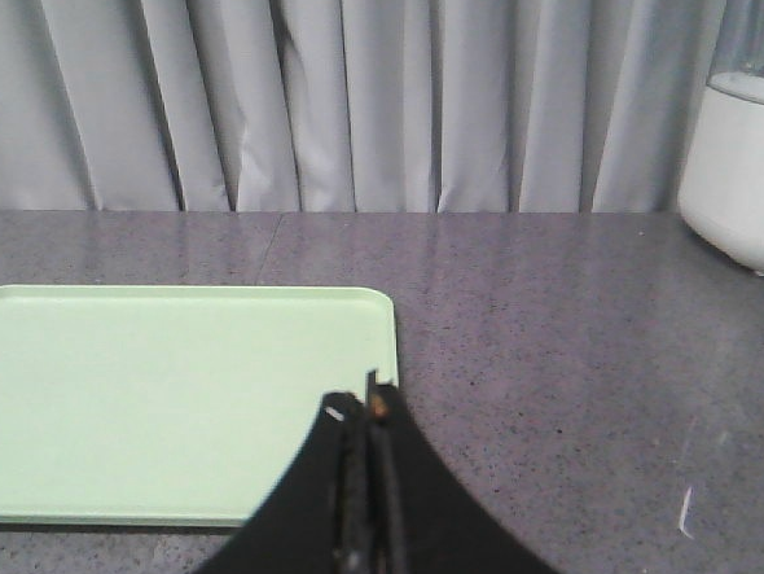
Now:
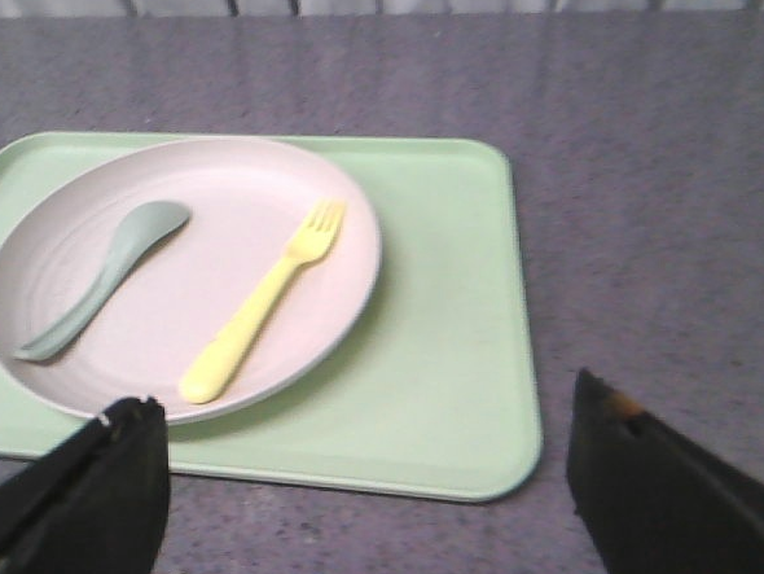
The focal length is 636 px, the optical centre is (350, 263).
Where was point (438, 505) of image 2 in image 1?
hidden
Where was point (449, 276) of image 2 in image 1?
[342, 379]
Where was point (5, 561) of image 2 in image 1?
on the gripper
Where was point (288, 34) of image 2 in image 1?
[224, 223]
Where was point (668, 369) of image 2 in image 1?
[510, 438]
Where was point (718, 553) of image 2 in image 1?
on the gripper
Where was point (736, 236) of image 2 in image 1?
[564, 351]
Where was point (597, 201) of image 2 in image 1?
[461, 330]
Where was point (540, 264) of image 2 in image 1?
[415, 371]
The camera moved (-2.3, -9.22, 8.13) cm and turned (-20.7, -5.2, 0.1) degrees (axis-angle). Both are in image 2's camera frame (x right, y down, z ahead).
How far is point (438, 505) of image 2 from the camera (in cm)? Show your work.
Same point in image 1: hidden, so can't triangulate
Estimated depth ≈ 28.7 cm
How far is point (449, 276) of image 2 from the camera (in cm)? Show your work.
Same point in image 1: (342, 379)
Lens distortion: small
Corrected for the turn = (342, 379) rotated by (20.7, 5.2, -0.1) degrees = (400, 146)
Disparity in y = 146 - 276 = -130 px
Pixels from centre = 146 - 263 = -117 px
Depth = (focal length · move down - pixels from centre · move ahead) / disparity = (636 · (-9.22) - (-117) · 8.13) / (-130) = (-5863.92 - (-951.21)) / (-130) = -4912.71 / (-130) = 37.8 cm
